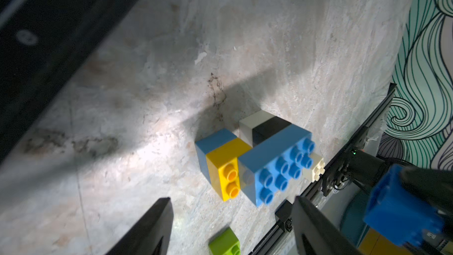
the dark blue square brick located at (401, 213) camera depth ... 10.1 centimetres.
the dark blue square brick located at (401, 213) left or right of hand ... Right.
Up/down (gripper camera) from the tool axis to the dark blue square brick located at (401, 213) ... Down.
